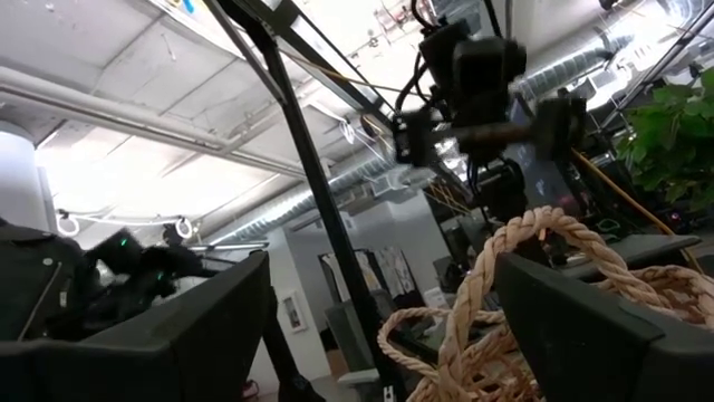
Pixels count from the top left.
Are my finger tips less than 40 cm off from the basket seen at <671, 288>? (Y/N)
Y
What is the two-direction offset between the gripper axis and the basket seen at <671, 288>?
21.8 cm to the right, 9.3 cm down
